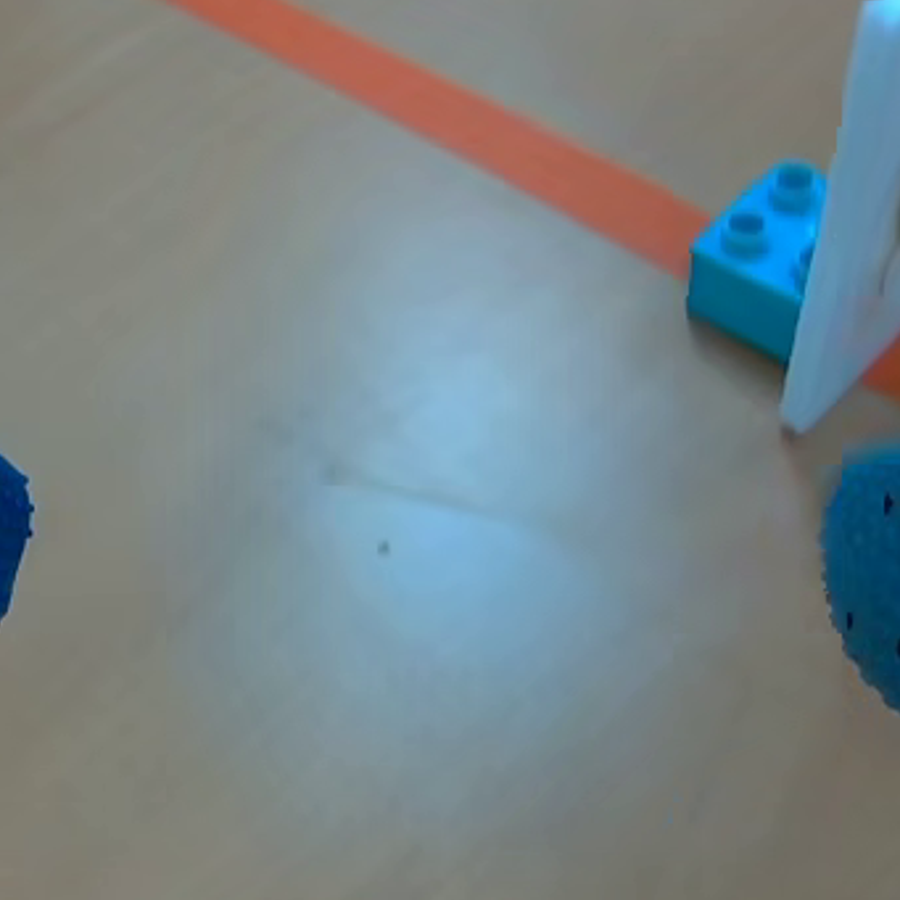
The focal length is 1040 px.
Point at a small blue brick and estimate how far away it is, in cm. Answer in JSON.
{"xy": [758, 257], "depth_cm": 20.8}
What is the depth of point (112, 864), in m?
0.182
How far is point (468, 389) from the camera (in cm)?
22.3
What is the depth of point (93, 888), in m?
0.180
